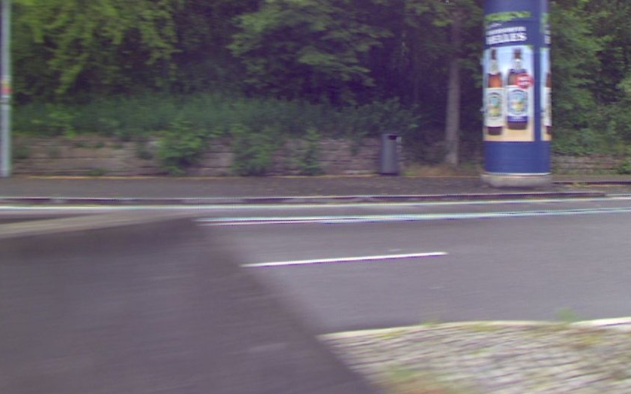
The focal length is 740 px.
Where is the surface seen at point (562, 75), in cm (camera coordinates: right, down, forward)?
(636, -297, 1851)

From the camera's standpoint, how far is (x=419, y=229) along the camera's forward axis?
31.0 feet

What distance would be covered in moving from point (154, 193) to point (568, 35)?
35.4 ft

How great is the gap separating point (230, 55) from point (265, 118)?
9.15 feet

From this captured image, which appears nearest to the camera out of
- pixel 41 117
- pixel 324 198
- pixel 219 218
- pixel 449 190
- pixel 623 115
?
pixel 219 218

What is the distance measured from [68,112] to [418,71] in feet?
28.9

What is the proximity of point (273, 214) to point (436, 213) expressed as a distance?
2390 mm

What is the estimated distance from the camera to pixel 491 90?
14.9m

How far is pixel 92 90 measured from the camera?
56.0 ft

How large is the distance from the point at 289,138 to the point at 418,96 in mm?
5553

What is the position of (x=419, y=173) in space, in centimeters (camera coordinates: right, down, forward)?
(244, -51, 1722)

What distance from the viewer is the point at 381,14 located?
18.0 m

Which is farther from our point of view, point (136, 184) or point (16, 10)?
point (16, 10)

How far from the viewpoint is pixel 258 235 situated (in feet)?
29.5

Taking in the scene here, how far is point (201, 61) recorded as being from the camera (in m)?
19.0

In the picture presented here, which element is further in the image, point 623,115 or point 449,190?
point 623,115

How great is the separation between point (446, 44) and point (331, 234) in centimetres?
1014

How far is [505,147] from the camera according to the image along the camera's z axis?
1479 centimetres

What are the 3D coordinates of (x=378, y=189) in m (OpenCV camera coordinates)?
(1.16, -0.14, 13.51)

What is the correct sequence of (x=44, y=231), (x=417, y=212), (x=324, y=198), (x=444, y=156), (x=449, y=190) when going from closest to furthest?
1. (x=44, y=231)
2. (x=417, y=212)
3. (x=324, y=198)
4. (x=449, y=190)
5. (x=444, y=156)

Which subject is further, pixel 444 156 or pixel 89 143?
pixel 444 156

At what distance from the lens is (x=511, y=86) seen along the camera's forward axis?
47.9ft

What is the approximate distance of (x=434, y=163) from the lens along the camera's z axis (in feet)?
60.3
